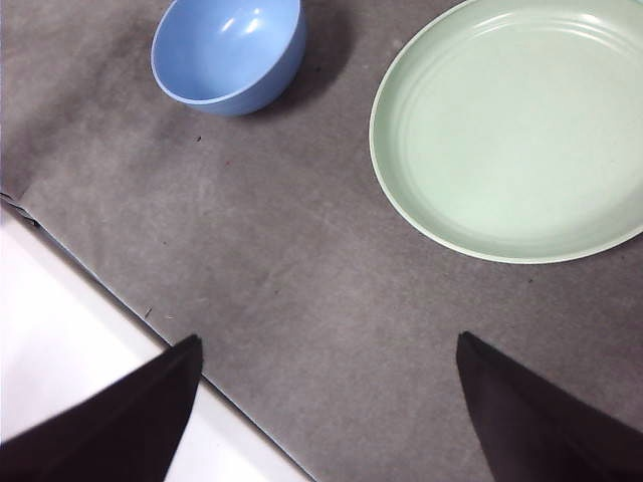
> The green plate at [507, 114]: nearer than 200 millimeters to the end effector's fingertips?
no
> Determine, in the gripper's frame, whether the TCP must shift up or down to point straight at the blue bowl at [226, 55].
up
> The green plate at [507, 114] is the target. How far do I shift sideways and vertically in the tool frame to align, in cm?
12.2 centimeters to the right and 3.9 centimeters up
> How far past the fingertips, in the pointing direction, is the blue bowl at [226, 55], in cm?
34.6 centimeters
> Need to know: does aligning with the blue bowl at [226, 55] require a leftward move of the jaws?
yes
